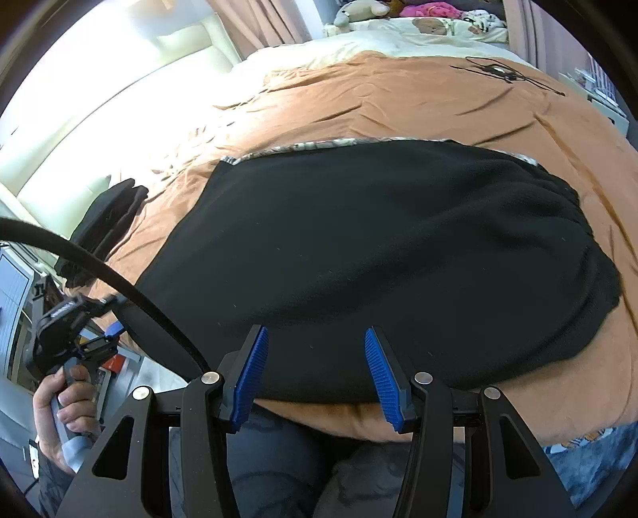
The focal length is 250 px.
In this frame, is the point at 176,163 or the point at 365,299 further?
the point at 176,163

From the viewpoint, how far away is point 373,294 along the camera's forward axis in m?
0.185

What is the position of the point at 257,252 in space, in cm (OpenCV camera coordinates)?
(-6.0, -1.6, 25.0)

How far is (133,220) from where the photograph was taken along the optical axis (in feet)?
1.630

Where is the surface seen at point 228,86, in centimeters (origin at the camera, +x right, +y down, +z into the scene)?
(-37.9, -77.9, 81.2)

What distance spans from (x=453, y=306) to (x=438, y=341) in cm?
2.7

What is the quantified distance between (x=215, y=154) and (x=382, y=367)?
60.5 centimetres

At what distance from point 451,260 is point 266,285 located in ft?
0.529

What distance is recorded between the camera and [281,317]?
0.675 ft

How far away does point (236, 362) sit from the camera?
0.270ft

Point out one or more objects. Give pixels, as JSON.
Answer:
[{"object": "folded dark garment", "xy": [106, 215]}]

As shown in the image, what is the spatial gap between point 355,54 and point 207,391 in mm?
1056

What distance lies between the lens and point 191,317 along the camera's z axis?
24.3cm

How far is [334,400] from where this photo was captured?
156 millimetres

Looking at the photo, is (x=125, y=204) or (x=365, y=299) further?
(x=125, y=204)

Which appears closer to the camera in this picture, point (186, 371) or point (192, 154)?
point (186, 371)

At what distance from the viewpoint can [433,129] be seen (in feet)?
1.146

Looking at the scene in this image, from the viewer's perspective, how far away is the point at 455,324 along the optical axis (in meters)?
0.150
